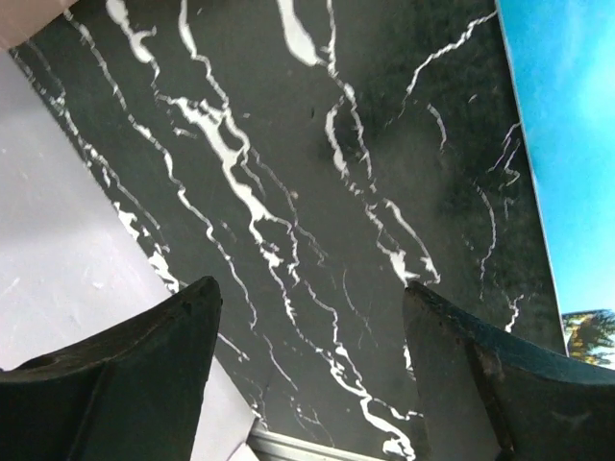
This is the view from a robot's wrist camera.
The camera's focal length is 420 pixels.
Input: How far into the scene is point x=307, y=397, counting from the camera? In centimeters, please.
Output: 28.3 cm
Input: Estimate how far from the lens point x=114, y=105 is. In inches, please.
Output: 7.5 in
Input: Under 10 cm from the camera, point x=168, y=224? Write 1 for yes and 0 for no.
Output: 0
